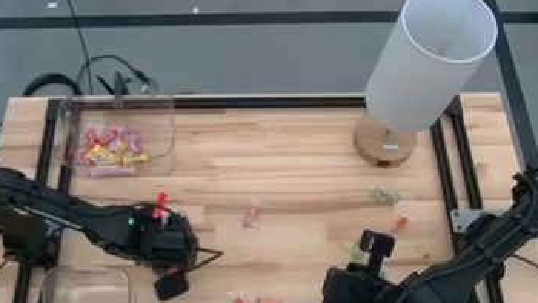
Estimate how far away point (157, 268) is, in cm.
94.2
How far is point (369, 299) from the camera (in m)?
0.707
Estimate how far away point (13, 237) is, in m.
0.870
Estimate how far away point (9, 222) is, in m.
0.832
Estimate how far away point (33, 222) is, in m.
0.904
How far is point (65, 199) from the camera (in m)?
0.727
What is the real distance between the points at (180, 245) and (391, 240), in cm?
33.5
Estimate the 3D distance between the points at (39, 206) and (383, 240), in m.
0.510
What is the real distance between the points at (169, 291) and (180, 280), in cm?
2.8
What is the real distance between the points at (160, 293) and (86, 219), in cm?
24.4
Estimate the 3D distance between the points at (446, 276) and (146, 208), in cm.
57.8
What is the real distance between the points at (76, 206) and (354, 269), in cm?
43.7
